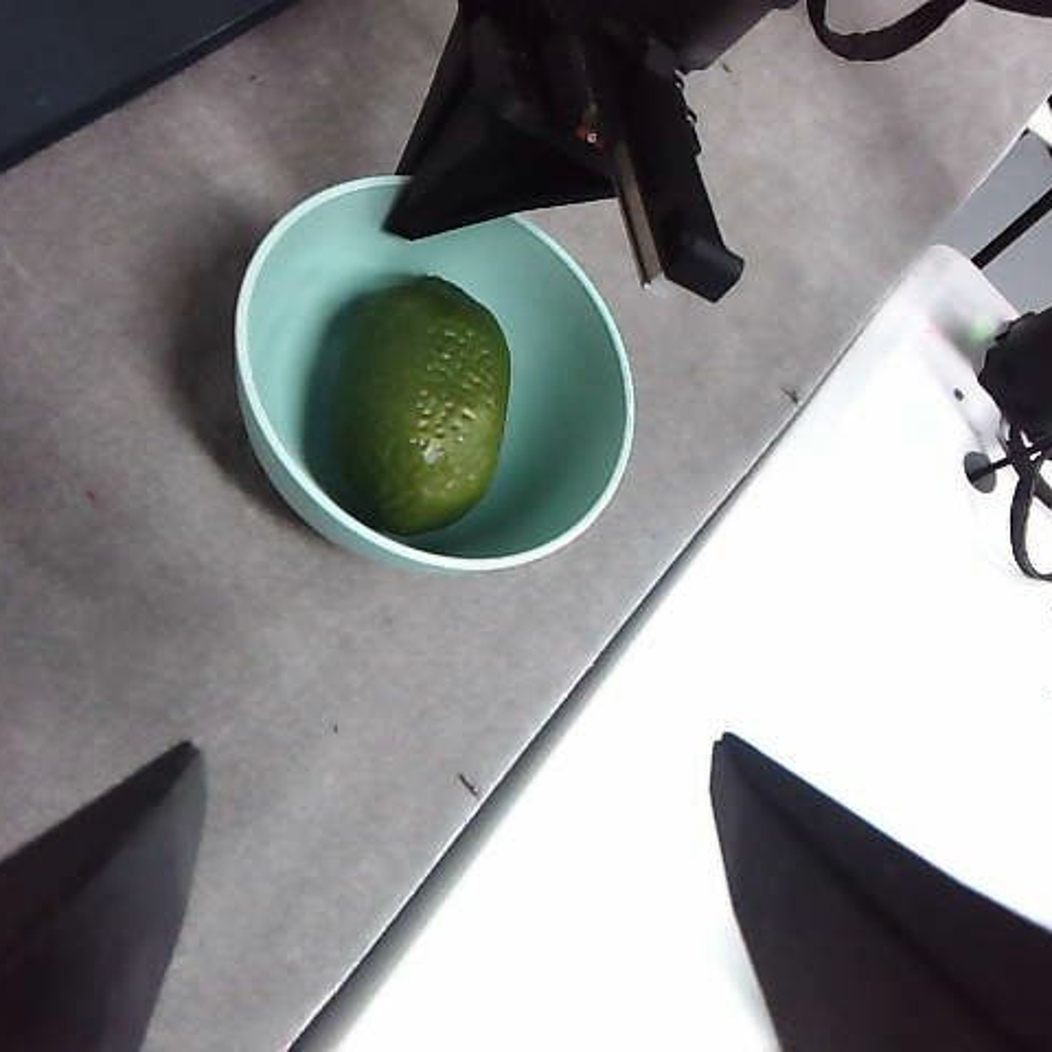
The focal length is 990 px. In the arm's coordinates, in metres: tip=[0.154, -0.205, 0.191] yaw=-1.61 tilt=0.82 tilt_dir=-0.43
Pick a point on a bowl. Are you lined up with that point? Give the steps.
Bowl: at (325, 253)
Going straight down, the gripper lands at: (230, 858)
Gap right in the picture ≈ 0.005 m
Gap up in the picture ≈ 0.166 m
Picture right, in the arm's axes = (cos(yaw), sin(yaw)) = (cos(-1.61), sin(-1.61)) = (-0.039, -0.999)
Picture up, in the arm's axes = (-sin(yaw), cos(yaw)) = (0.999, -0.039)
Move = gap right × picture right + gap up × picture up = 0.005 × (-0.039, -0.999) + 0.166 × (0.999, -0.039) = (0.166, -0.011) m
Target = tip + move = (0.154, -0.205) + (0.166, -0.011) = (0.320, -0.216) m
Distance to move = √(0.166² + (-0.011)²) = 0.166 m
Lined up (within 0.02 m)? 0.166 ≥ 0.02, so no
